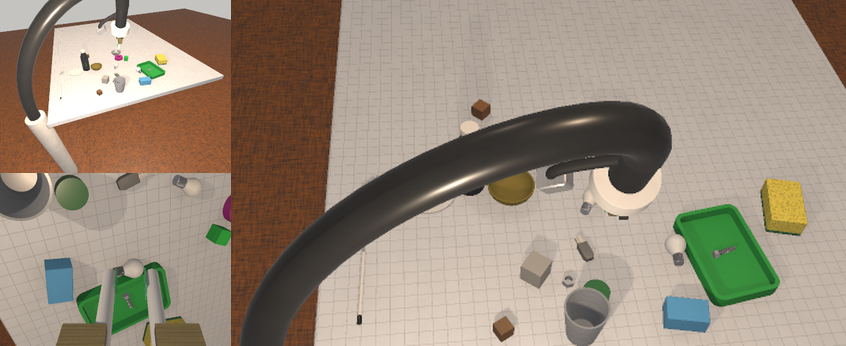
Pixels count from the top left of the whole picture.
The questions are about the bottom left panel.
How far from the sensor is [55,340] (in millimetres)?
467

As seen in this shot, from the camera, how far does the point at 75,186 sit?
308 millimetres

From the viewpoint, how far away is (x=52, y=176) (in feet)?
1.028

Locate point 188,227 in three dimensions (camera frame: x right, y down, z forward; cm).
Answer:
(13.9, -6.1, 42.7)

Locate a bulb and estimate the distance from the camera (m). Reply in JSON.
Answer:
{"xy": [131, 268], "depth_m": 0.396}

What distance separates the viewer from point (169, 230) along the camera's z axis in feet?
1.366

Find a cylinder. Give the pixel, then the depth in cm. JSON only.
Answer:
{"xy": [71, 192], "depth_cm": 31.1}

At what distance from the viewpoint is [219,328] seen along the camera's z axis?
0.648 m

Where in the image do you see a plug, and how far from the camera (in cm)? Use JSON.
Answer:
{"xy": [131, 178], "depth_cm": 33.4}

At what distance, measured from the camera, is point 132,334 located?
53.4cm

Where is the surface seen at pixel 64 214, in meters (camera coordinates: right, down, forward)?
(-0.075, -0.066, 0.344)

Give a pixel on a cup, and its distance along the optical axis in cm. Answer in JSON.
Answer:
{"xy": [15, 186], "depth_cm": 30.2}

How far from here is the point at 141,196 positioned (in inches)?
14.40

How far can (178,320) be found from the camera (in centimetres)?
54.1
